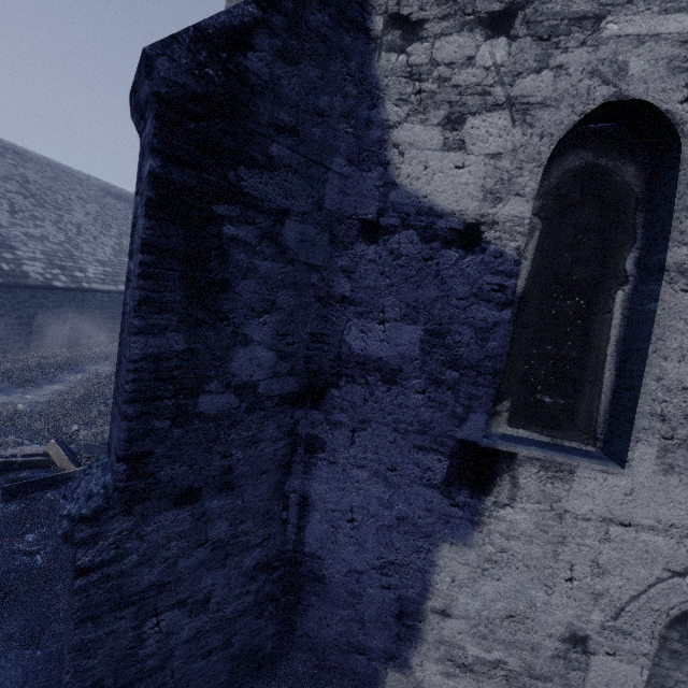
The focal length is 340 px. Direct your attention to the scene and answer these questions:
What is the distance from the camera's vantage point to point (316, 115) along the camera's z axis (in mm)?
2535

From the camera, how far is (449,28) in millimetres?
2566

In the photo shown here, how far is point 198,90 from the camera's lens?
80.8 inches

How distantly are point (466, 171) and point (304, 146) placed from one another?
1232 millimetres

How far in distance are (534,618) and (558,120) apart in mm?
3866

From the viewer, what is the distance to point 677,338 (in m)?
2.45

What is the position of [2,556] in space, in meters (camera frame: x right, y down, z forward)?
(-4.02, 2.50, 4.05)

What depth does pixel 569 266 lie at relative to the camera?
2.83 metres

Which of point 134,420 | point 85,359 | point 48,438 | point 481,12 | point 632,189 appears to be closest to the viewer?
point 134,420

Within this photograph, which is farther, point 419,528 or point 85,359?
point 85,359

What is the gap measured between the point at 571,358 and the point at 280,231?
102 inches

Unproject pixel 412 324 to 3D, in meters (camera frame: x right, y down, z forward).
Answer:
(0.56, -0.16, 2.81)

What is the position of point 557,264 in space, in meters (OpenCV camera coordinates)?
(1.77, -0.65, 2.85)

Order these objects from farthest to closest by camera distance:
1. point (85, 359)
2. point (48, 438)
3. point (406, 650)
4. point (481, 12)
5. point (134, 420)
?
point (85, 359) → point (48, 438) → point (406, 650) → point (481, 12) → point (134, 420)

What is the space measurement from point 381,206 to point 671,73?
2089 mm

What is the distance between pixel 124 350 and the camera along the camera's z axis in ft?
7.41

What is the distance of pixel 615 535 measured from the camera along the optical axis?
264 cm

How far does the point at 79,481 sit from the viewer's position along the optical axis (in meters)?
2.45

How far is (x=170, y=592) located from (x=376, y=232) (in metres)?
3.16

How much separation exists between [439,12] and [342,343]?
260 cm

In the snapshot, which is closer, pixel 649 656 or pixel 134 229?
pixel 134 229

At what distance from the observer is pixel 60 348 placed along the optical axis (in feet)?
45.4
